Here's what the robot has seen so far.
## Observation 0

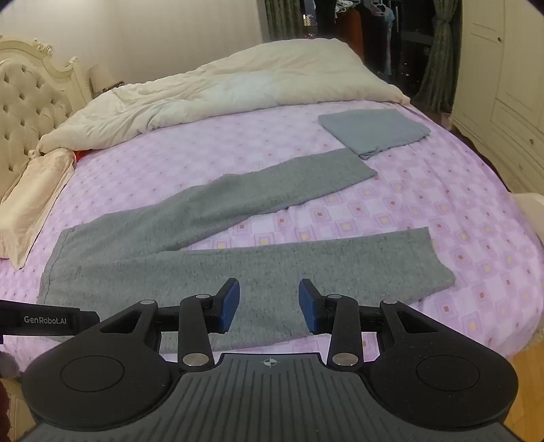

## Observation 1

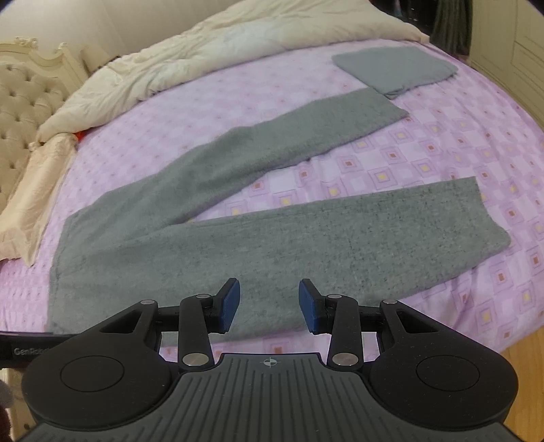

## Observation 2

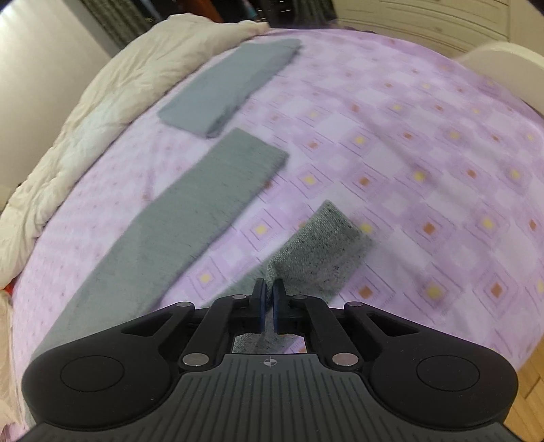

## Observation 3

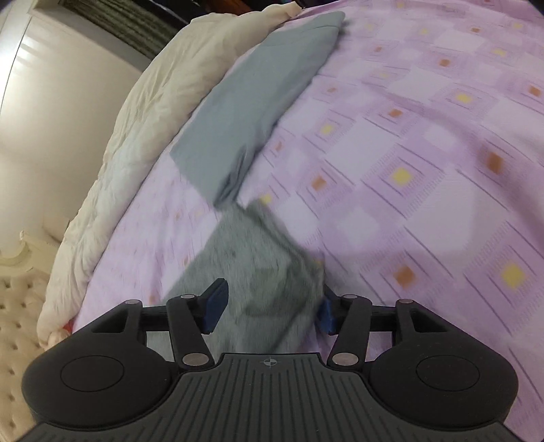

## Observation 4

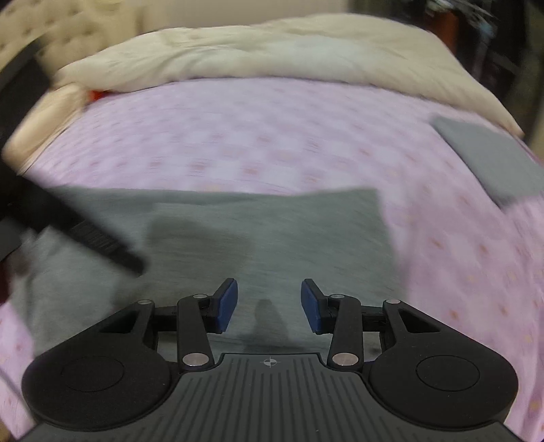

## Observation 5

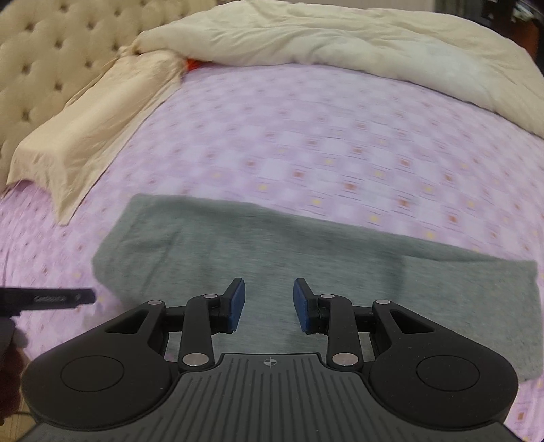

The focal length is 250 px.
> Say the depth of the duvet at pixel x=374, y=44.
50.8 cm.
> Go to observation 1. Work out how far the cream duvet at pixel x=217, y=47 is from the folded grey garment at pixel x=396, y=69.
58.5 cm.
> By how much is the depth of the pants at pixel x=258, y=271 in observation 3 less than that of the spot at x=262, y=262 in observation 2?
7.8 cm.
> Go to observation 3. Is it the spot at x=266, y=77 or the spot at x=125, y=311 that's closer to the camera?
The spot at x=125, y=311.
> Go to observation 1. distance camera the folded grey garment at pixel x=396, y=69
45.1 cm.
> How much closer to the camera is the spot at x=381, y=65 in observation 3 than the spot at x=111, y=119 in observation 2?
41.5 cm.
